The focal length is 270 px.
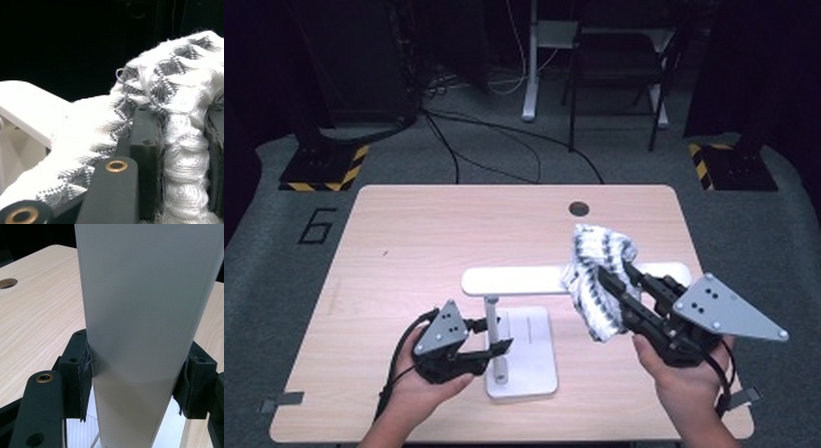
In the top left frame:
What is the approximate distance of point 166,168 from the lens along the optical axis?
0.081 meters

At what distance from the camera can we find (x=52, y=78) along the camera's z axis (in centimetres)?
142.4

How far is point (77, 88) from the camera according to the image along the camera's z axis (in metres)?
1.545

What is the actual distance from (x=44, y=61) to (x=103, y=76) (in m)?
0.403

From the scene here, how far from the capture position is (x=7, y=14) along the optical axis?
1.191 meters

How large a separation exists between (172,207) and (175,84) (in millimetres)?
40

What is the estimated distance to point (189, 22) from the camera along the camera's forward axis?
5.716ft

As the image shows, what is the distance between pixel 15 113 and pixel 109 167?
0.123 m

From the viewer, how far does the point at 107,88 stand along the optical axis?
66.83 inches

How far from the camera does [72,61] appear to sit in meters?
1.466

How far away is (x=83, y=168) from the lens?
0.096 meters

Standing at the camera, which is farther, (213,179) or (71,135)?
(71,135)

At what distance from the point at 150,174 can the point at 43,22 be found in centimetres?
133.7

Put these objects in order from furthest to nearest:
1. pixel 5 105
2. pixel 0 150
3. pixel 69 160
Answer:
pixel 0 150 → pixel 5 105 → pixel 69 160

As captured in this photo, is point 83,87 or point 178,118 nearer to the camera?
point 178,118

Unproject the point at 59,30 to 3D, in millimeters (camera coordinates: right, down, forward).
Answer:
(-256, -403, 1362)

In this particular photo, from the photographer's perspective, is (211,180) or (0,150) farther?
(0,150)

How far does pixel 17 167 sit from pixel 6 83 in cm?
6.7

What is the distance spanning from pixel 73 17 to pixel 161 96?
54.97 inches

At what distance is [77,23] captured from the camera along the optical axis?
4.629ft

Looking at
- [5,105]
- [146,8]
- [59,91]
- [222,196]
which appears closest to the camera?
[222,196]

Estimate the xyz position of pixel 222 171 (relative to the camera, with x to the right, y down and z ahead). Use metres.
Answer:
(0.031, 0.017, 0.071)

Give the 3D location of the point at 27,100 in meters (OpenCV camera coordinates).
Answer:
(-0.057, -0.008, 0.193)
